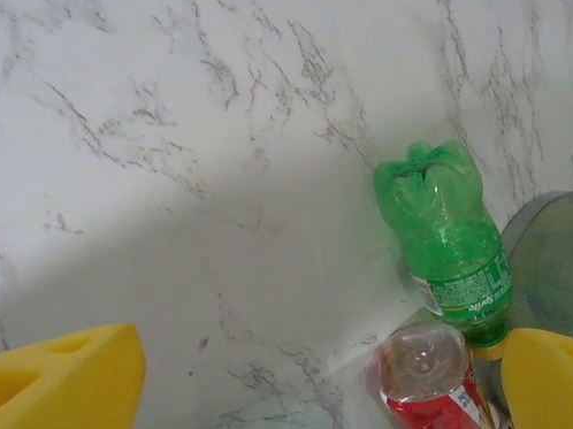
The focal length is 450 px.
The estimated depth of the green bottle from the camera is 24.9 cm.
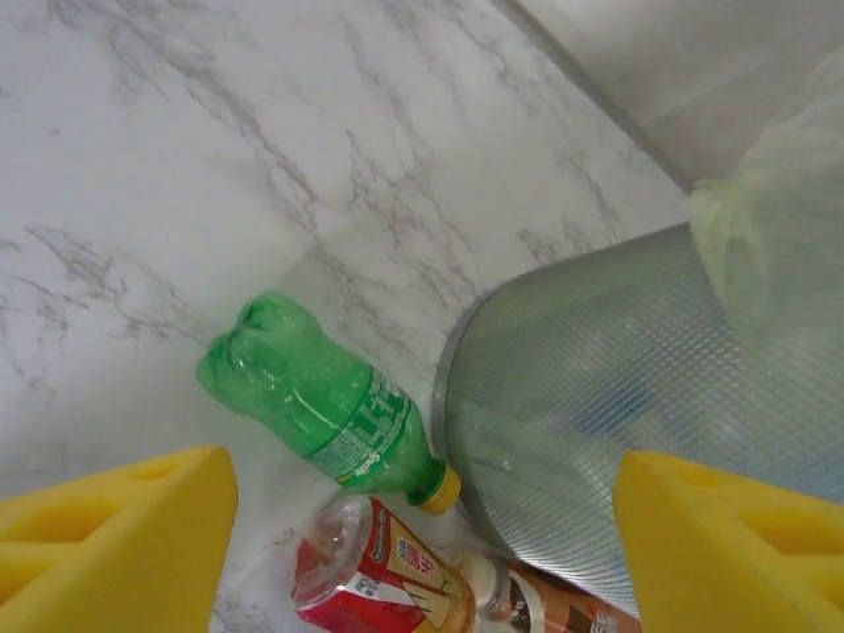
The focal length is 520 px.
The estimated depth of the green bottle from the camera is 24.4 cm.
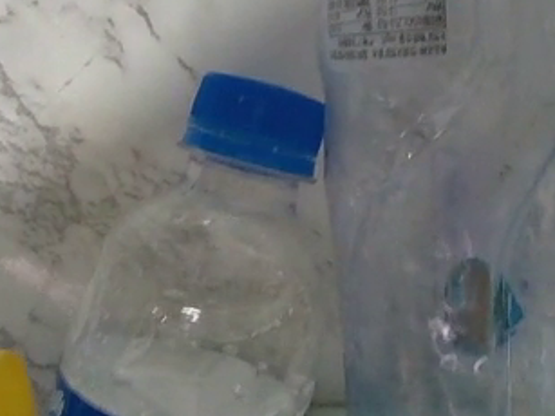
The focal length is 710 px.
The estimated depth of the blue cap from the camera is 15.0 cm.
